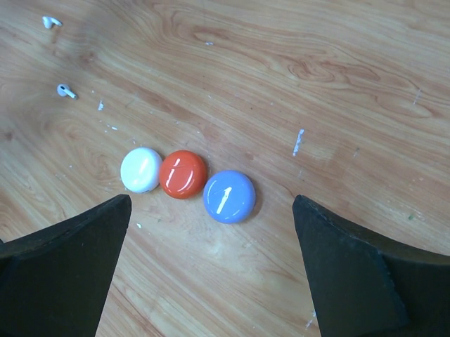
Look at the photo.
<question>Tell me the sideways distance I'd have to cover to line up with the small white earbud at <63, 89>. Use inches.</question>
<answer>Just about 8.3 in left.</answer>
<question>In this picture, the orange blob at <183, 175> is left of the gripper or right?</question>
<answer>From what I can see, left.</answer>
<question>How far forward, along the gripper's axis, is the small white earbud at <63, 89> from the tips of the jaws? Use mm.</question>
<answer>About 237 mm, forward only.</answer>
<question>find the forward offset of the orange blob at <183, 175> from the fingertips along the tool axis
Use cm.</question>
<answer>8.2 cm from the fingertips.</answer>
